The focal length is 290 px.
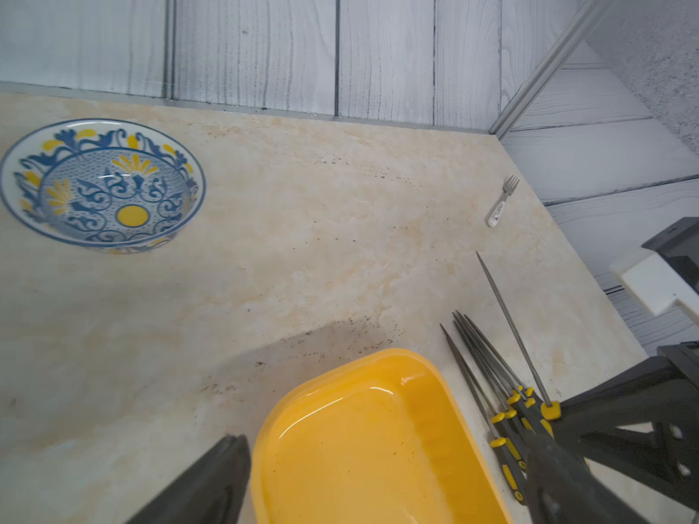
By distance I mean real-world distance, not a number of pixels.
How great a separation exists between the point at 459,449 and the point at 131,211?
13.73 inches

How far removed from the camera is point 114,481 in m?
0.199

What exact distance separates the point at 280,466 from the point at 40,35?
436mm

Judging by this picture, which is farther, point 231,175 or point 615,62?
point 615,62

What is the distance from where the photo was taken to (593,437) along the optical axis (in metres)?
0.177

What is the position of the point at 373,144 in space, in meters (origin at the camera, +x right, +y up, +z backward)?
(0.043, 0.185, -0.499)

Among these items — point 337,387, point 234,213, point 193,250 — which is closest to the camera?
point 337,387

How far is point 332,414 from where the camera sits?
262 mm

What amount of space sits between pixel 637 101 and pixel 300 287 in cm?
69.7

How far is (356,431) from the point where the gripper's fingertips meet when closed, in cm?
19.1

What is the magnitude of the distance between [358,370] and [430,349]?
128mm

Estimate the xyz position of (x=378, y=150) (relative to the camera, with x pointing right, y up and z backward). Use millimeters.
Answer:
(52, 174, -495)

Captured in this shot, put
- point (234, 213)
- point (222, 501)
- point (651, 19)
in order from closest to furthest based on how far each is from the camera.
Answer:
point (222, 501) < point (234, 213) < point (651, 19)

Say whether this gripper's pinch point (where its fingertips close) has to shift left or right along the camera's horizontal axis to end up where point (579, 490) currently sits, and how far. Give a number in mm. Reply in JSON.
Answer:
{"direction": "right", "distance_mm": 45}

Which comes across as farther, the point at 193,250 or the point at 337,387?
the point at 193,250

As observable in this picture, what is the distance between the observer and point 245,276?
0.990ft

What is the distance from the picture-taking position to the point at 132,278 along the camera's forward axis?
0.871 ft

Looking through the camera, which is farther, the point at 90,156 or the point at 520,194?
the point at 520,194

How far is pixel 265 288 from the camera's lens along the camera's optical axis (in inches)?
11.89

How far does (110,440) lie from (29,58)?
1.167ft

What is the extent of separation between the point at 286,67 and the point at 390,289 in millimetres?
325

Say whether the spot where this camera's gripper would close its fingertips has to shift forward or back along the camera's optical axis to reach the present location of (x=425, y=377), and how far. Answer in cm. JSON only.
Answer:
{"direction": "forward", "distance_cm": 16.6}

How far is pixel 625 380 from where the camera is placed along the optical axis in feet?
0.560

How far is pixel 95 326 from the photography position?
239 millimetres

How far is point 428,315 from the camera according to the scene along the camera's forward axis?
362mm

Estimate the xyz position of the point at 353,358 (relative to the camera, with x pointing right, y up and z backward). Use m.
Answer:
(0.005, -0.093, -0.298)

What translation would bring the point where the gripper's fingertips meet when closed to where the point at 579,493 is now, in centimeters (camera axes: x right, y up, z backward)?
(4.4, 0.5, 3.3)
